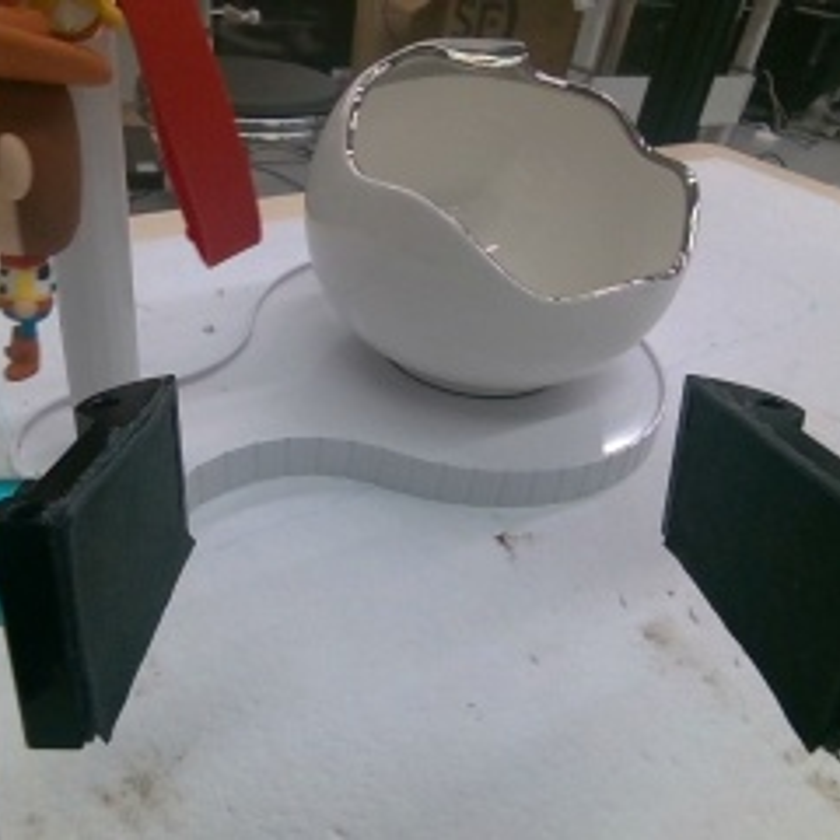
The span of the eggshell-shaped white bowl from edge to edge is 0.125 m.
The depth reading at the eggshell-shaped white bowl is 0.328 m.
